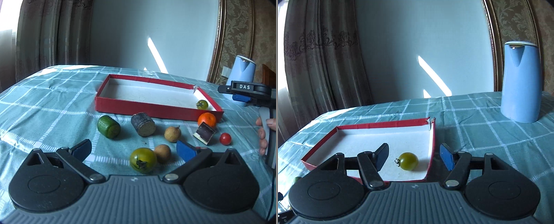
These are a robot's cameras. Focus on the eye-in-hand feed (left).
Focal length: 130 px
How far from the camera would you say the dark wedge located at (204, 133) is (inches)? 8.1
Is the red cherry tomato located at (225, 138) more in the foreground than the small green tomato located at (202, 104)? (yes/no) yes
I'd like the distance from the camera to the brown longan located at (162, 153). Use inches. 6.6
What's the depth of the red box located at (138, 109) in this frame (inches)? 10.1
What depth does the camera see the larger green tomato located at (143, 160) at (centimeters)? 14.1
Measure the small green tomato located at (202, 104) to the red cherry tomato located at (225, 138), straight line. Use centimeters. 12.0
